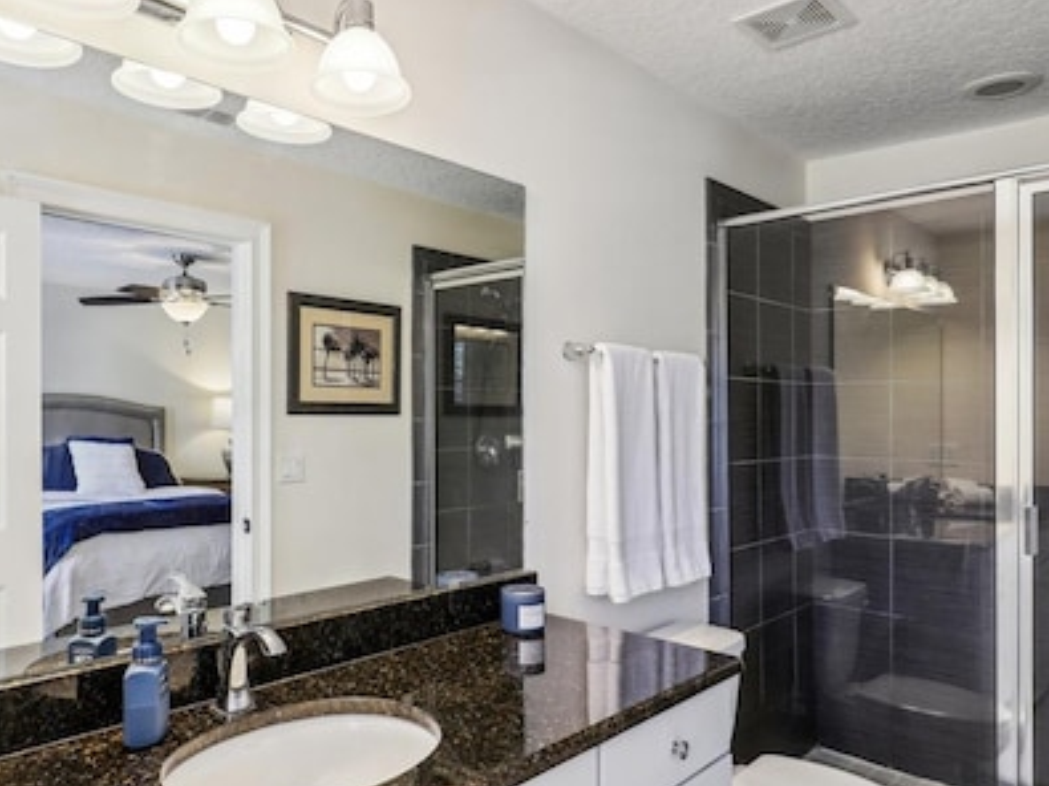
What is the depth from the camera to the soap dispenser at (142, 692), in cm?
112.2
